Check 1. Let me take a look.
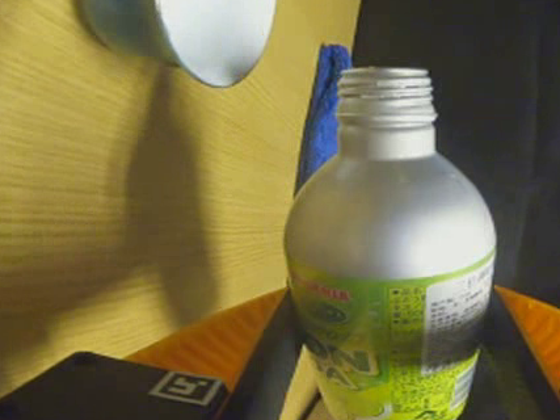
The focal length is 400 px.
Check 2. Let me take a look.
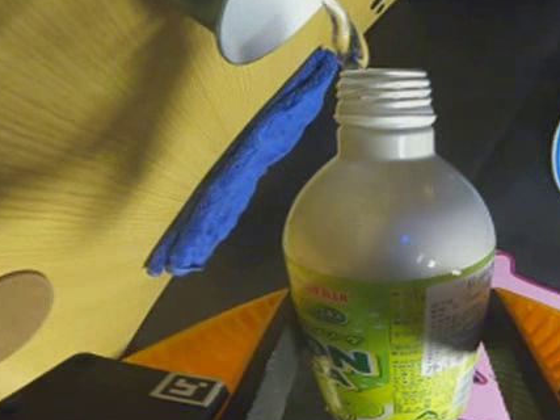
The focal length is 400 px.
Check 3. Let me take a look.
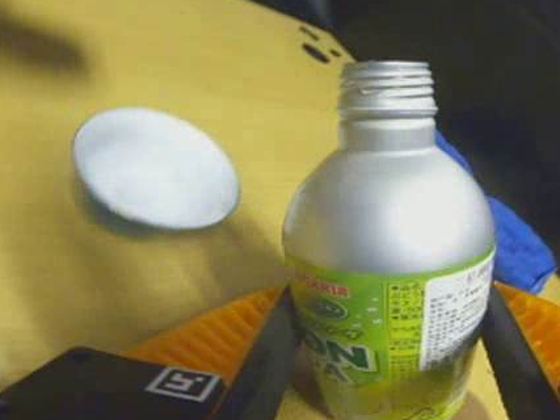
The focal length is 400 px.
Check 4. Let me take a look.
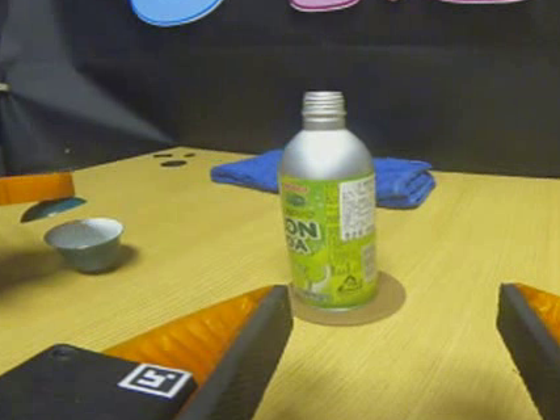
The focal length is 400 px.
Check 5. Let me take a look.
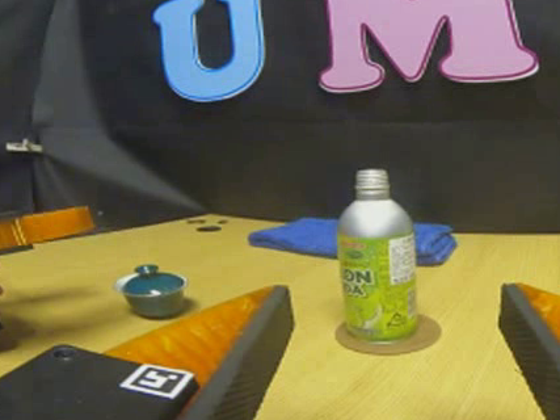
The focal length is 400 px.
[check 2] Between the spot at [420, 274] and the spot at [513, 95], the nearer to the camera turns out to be the spot at [420, 274].
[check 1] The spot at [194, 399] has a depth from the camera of 7.8 cm.
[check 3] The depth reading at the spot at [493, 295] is 12.6 cm.
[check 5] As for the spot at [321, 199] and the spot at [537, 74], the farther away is the spot at [321, 199].
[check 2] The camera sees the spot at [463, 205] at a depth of 10.2 cm.
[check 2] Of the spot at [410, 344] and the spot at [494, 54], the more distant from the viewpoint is the spot at [494, 54].
